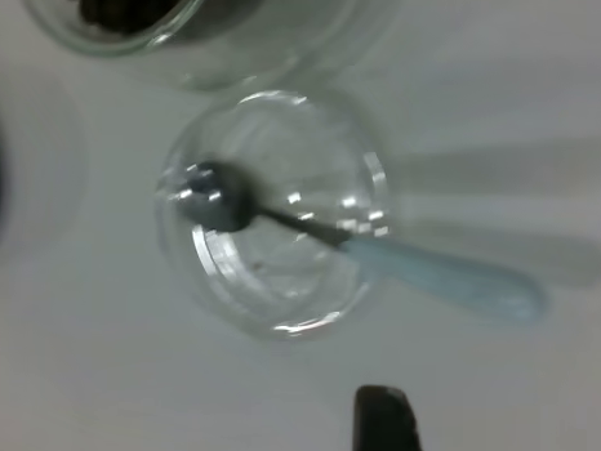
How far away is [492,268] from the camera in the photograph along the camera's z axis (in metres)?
0.239

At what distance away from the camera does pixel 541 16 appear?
0.227m

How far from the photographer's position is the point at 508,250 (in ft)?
0.776

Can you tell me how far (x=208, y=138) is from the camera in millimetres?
294

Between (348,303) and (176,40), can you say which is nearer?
(176,40)

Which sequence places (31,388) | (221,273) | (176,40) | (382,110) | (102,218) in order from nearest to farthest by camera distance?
1. (176,40)
2. (382,110)
3. (221,273)
4. (102,218)
5. (31,388)

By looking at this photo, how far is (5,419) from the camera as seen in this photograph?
0.379 metres

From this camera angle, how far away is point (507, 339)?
23.9 centimetres

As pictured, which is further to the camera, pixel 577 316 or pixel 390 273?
pixel 390 273

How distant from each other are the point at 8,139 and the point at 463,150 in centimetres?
21.8

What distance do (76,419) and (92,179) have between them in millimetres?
110

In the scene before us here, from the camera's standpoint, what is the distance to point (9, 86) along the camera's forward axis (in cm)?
35.4

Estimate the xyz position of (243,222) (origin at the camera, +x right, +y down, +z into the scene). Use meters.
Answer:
(-0.021, -0.001, 0.282)

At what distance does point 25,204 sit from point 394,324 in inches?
7.44

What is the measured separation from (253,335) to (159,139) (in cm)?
8.6

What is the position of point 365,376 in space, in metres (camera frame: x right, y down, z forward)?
(0.022, 0.051, 0.266)

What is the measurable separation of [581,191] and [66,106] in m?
0.214

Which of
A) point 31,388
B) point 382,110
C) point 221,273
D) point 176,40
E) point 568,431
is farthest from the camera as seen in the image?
point 31,388

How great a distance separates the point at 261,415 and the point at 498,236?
11.3 centimetres

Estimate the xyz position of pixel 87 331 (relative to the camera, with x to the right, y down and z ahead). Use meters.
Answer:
(-0.094, 0.047, 0.340)

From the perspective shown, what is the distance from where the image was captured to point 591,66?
0.725ft

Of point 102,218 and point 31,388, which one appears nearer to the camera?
point 102,218

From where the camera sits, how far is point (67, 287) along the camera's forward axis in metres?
0.345
